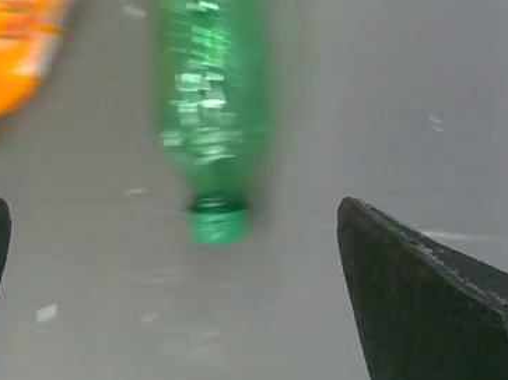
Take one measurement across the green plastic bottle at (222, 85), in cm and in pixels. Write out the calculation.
True size ≈ 5.6 cm
Edges: (156, 88), (266, 84)
Size in pixels = sqrt((266 - 156)^2 + (88 - 84)^2) = 110 px
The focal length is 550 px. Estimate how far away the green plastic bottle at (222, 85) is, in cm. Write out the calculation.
Distance from the camera = focal length * true size / size in pixels = 550 * 5.6 / 110 = 28.0 cm
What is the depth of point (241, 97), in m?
0.268
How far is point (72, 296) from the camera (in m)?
0.320
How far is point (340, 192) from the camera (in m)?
0.298
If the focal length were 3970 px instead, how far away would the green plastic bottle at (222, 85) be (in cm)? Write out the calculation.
Distance from the camera = focal length * true size / size in pixels = 3970 * 5.6 / 110 = 202.1 cm
